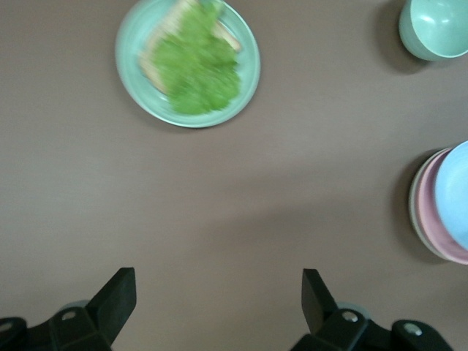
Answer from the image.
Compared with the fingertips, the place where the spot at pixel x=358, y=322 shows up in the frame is lower.
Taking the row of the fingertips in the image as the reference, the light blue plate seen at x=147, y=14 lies above it.
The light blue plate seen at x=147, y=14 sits 15.7 in from the gripper's fingertips.
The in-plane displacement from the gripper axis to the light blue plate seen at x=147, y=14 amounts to 4.6 in left and 10.8 in up.
